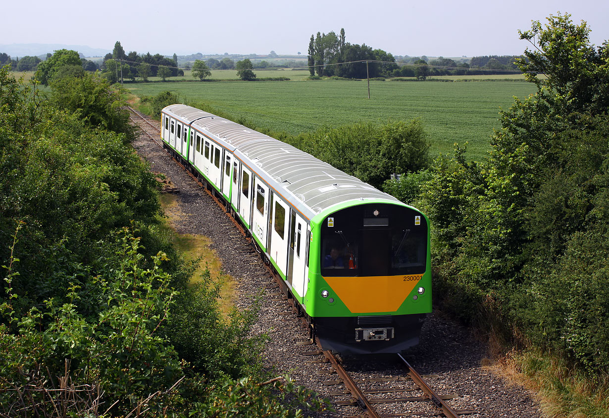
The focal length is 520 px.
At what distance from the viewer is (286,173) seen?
1208 cm

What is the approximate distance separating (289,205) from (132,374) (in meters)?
6.15

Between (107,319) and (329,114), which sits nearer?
(107,319)

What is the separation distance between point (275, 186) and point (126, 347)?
7173 millimetres

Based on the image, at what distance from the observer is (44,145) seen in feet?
30.4

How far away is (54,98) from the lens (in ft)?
84.6

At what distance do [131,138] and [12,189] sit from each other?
21115 millimetres

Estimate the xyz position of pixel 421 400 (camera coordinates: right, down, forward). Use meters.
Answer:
(1.78, 2.93, 7.97)

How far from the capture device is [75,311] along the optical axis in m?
5.26

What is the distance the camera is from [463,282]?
12.1 metres

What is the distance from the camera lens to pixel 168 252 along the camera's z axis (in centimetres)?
1143

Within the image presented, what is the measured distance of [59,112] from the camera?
17547 mm

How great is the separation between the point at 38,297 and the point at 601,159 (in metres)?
10.7

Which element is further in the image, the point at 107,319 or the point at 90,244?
the point at 90,244

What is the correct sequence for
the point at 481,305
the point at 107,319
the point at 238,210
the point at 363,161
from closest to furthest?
1. the point at 107,319
2. the point at 481,305
3. the point at 238,210
4. the point at 363,161

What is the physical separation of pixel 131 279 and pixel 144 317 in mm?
1502

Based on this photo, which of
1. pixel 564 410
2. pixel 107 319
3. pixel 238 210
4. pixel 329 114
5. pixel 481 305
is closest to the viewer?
pixel 107 319

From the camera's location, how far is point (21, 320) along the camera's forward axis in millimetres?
5793

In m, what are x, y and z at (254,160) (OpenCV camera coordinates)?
(-1.38, -1.35, 14.44)

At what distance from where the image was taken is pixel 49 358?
486cm

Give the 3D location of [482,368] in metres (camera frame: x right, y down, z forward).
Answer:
(3.13, 2.81, 9.20)

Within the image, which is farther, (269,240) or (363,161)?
(363,161)

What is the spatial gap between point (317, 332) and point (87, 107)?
818 inches
